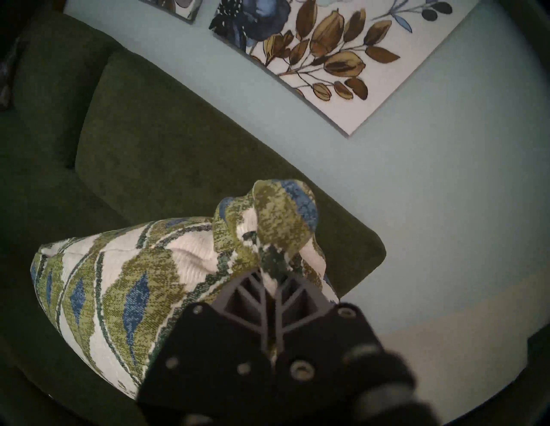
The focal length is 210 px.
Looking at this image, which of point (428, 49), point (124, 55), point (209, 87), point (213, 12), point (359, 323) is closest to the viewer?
point (359, 323)

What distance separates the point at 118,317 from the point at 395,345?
67.24 inches

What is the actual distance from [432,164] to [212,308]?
0.836m

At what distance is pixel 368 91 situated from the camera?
0.584 metres

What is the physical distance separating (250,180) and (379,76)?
48.5 centimetres

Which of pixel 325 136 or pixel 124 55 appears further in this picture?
pixel 325 136

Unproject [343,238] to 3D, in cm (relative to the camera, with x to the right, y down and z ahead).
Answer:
(19.7, 7.5, 56.0)

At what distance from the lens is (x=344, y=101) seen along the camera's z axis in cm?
62.8

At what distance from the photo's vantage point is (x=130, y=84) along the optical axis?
0.491 m

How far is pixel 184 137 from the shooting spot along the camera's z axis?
51.5 cm

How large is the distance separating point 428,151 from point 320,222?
46.7 cm

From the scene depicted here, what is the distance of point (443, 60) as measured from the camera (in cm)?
46.2

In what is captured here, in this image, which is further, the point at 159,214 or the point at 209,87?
the point at 209,87

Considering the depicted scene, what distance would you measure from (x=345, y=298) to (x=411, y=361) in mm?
582

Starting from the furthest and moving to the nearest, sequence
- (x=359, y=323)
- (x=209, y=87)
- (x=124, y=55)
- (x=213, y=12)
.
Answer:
(x=209, y=87) > (x=213, y=12) > (x=124, y=55) > (x=359, y=323)

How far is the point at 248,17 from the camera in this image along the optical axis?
563mm

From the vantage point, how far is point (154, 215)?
0.590m

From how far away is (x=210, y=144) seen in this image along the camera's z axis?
519mm

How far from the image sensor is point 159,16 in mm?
646

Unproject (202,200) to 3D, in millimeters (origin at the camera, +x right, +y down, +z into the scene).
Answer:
(-184, -30, 552)

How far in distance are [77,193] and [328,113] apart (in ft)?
2.897

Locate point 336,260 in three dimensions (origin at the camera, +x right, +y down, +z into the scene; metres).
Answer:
(0.182, 0.138, 0.571)

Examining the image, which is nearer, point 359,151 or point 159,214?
point 159,214
